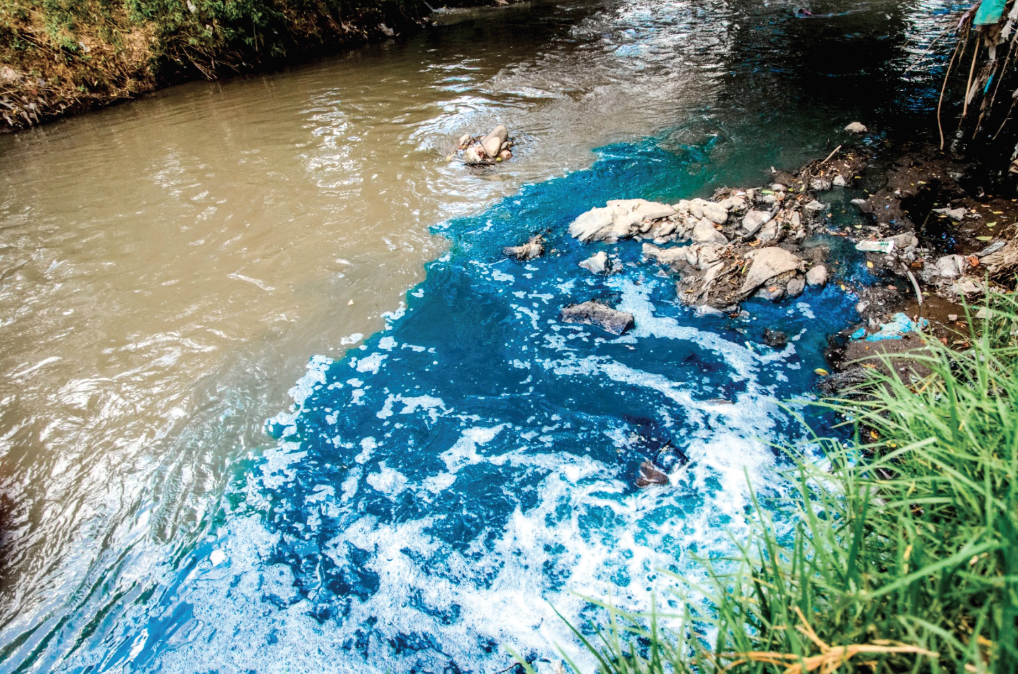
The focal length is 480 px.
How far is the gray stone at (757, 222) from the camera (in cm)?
543.8
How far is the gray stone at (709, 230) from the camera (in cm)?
536.9
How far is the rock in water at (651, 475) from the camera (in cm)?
322.5
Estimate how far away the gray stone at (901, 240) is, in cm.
489.1
